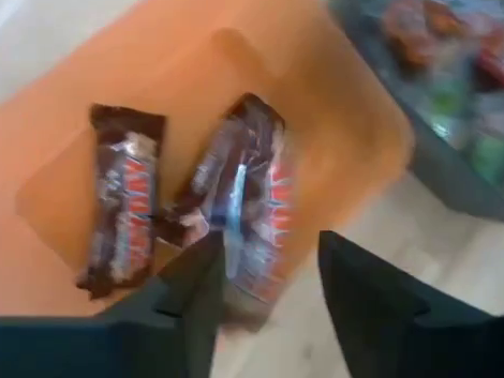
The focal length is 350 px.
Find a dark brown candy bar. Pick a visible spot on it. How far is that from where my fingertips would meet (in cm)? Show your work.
Where the fingertips would meet: pixel (276, 249), depth ≈ 11.0 cm
Dark brown candy bar: pixel (129, 130), depth ≈ 17.7 cm
Ahead = object depth - fingertip depth = 17.7 - 11.0 = 6.7 cm
Right of the fingertips ≈ -6.9 cm
Down from the fingertips ≈ -4.9 cm
Distance = √(ahead² + right² + down²) = √(6.7² + (-6.9)² + (-4.9)²) = 10.8 cm
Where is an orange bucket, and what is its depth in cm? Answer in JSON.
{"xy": [201, 47], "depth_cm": 20.8}
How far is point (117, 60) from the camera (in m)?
0.199
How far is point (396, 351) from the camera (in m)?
0.063
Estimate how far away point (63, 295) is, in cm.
19.6
